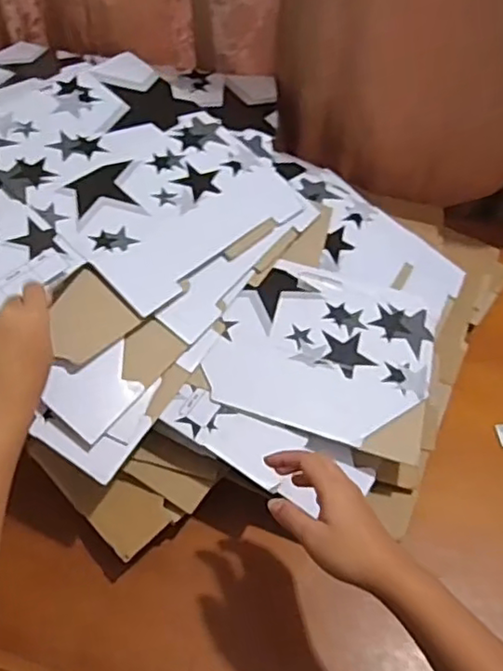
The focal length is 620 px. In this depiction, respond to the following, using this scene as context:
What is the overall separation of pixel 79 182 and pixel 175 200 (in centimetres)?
11.0

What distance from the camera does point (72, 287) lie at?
61.1cm

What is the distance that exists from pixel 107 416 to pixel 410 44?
0.559 m

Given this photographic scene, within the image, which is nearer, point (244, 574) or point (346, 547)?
point (346, 547)

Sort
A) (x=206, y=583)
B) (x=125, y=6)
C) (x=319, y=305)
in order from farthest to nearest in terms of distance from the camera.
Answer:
(x=125, y=6) > (x=319, y=305) > (x=206, y=583)

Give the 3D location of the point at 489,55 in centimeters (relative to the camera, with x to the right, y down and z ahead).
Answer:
(26.3, -31.5, 76.2)

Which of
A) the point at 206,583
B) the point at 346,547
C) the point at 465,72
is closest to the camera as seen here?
the point at 346,547

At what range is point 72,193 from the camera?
675mm

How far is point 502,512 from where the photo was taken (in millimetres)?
685

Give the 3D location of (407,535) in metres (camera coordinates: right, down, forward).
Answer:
(0.156, 0.207, 0.654)

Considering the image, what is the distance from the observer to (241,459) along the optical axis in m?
0.603

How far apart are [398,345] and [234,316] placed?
0.180 metres

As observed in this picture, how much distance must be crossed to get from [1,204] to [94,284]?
0.144m

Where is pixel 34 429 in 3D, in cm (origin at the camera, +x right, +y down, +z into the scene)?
(-21.2, 9.2, 57.6)

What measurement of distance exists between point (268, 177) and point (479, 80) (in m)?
0.265

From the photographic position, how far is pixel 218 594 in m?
0.610

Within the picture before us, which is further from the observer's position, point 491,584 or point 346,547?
point 491,584

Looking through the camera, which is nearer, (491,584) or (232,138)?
(491,584)

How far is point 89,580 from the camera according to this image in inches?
24.40

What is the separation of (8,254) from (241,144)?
0.333 metres

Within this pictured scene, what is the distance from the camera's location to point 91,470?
56.4 cm

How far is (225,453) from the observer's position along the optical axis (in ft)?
1.977

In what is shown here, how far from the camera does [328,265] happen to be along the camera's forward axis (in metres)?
0.773
